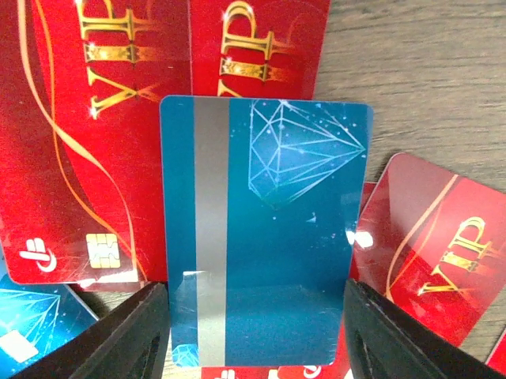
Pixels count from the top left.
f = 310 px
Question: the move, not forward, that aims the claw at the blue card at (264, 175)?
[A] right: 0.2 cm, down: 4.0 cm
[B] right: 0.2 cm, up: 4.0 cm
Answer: [B] right: 0.2 cm, up: 4.0 cm

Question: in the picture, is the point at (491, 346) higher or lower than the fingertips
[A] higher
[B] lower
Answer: [B] lower

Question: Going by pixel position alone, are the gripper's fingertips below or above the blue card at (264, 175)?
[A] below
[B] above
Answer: [A] below

